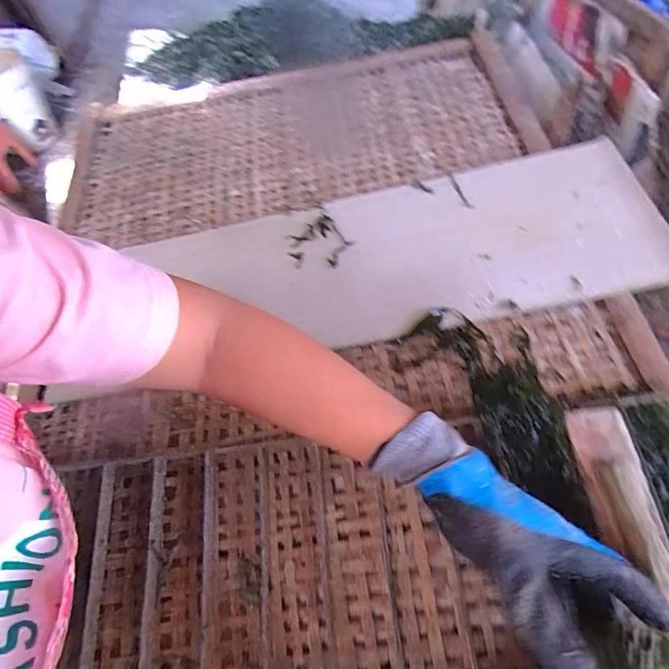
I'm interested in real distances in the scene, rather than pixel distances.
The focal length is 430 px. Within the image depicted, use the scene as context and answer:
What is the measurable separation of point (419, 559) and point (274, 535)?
14.5 cm

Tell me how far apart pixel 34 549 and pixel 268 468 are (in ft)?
0.792

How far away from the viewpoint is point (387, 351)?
52.3cm

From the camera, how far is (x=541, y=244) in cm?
55.2

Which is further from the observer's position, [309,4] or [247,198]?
[309,4]

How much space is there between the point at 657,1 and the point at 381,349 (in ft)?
2.691

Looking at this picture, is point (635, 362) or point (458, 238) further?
point (458, 238)

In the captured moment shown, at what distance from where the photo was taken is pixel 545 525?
0.283m

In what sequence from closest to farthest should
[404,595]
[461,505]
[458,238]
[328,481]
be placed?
[461,505] < [404,595] < [328,481] < [458,238]

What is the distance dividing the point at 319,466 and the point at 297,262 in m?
0.280

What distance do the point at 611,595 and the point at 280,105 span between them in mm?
844

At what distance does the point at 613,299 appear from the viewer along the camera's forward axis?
0.506 metres

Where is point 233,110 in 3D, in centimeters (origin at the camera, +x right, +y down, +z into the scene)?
(-19.3, -43.0, 82.6)

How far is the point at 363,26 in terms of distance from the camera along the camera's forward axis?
43.95 inches

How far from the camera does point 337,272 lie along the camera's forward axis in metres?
0.579

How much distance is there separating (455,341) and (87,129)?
0.829 meters

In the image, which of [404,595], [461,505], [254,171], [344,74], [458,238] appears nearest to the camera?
[461,505]

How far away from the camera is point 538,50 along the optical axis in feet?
2.675

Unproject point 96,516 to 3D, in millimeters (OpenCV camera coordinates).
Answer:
(-262, 201, 475)

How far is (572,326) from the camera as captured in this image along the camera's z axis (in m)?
0.508

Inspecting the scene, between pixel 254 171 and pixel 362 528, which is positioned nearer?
pixel 362 528

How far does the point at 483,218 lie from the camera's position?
0.575 meters

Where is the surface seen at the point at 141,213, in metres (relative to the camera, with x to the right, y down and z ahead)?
(-0.322, -0.202, 0.719)
